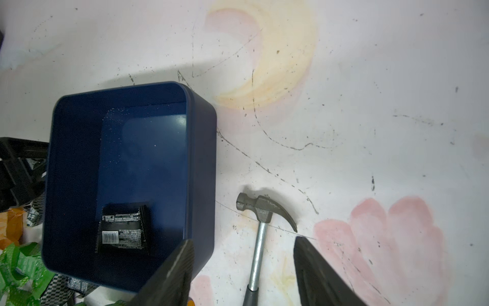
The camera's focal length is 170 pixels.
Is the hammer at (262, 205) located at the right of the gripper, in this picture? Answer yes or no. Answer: Yes.
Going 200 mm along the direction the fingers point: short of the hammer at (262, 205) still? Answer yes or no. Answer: No.
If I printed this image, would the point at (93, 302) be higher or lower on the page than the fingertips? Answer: Lower.
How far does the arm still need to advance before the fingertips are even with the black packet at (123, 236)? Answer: 8.1 cm.
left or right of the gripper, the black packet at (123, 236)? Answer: Left.
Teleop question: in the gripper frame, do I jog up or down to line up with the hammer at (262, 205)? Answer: Down.
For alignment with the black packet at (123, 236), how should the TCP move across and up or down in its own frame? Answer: 14.8 cm left and 9.5 cm down.
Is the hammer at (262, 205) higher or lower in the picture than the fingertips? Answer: Higher.
